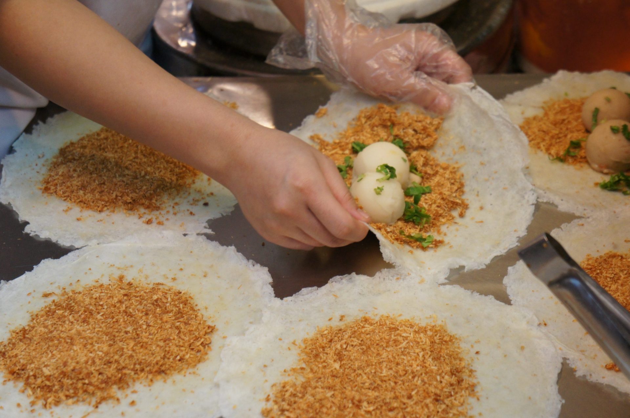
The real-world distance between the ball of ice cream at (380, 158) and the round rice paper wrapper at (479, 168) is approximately 3.6 inches.
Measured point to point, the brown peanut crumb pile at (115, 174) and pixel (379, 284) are 9.6 inches apart.
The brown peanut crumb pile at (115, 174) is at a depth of 25.0 inches.
